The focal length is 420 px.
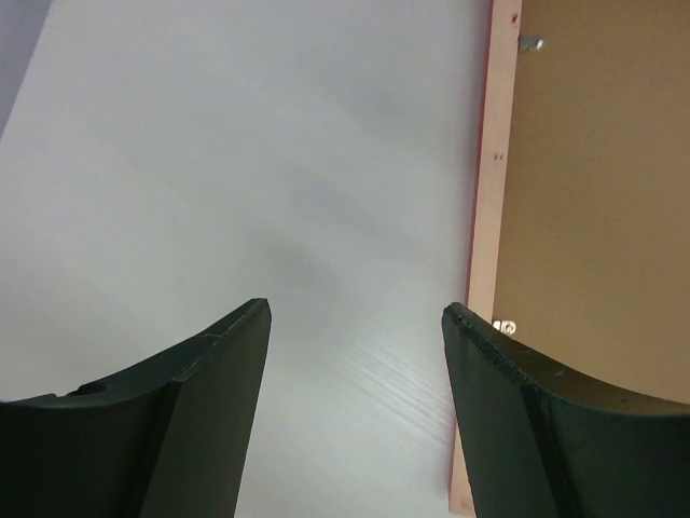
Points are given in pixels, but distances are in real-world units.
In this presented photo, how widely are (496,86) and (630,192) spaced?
0.102 meters

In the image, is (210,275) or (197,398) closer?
(197,398)

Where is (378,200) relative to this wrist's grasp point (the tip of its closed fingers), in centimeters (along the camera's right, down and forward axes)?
(2.1, -5.9, 13.5)

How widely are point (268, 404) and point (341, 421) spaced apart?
58 millimetres

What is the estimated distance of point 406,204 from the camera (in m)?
0.281

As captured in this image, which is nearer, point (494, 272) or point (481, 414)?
point (481, 414)

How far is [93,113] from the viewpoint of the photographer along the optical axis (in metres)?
0.314

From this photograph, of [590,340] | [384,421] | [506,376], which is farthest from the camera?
[384,421]

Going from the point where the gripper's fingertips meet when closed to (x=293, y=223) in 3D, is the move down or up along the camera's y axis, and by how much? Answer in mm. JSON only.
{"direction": "up", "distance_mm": 44}

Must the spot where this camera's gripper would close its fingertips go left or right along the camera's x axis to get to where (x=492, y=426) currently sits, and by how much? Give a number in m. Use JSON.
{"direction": "right", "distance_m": 0.032}

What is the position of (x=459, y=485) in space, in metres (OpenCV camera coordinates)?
(0.082, 0.161, 0.299)

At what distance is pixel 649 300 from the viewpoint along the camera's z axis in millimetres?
259

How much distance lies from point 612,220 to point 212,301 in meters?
0.279

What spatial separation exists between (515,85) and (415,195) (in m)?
0.089

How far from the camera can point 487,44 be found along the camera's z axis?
254mm

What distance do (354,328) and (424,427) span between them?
0.297 feet

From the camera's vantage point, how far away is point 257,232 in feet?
1.002

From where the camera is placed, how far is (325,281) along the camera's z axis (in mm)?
302

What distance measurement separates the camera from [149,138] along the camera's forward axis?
0.308m

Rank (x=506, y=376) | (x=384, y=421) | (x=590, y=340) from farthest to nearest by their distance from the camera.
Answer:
1. (x=384, y=421)
2. (x=590, y=340)
3. (x=506, y=376)

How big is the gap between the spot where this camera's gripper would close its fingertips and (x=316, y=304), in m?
0.160

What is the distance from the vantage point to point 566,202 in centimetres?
25.9

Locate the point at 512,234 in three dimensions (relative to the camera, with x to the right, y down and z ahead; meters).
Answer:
(0.106, -0.016, 0.268)

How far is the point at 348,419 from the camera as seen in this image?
1.048 feet

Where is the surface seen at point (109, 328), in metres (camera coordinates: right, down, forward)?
(-0.196, 0.057, 0.348)

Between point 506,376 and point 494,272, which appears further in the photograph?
point 494,272
